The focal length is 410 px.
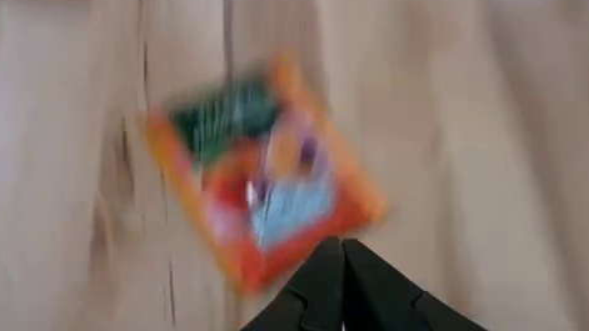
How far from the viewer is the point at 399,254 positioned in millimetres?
153

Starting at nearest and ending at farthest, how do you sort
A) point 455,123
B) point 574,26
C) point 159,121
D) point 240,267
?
1. point 240,267
2. point 159,121
3. point 455,123
4. point 574,26

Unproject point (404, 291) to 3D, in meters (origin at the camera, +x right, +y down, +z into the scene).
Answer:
(0.020, 0.023, 0.072)

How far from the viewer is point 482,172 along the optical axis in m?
0.174

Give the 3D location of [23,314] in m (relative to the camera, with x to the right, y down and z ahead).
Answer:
(-0.085, 0.047, 0.127)

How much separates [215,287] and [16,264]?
0.212 ft

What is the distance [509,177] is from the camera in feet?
0.574

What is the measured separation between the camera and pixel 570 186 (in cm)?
17.8

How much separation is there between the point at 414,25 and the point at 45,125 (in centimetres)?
17.1

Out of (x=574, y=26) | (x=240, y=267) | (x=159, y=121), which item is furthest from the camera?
(x=574, y=26)

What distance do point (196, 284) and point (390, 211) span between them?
78mm

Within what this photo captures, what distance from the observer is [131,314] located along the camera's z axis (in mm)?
131

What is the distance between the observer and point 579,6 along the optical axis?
23.4 cm

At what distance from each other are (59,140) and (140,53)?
0.162ft

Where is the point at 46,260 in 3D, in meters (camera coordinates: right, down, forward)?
(-0.082, 0.032, 0.135)

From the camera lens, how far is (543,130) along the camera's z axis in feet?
0.622

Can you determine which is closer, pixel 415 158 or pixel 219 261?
pixel 219 261

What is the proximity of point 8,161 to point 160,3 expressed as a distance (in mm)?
93

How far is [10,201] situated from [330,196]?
0.368ft

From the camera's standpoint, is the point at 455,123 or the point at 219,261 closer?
the point at 219,261

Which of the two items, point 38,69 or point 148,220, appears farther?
point 38,69

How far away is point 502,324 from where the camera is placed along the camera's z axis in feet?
0.479

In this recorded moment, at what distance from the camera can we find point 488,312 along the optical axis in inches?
5.80
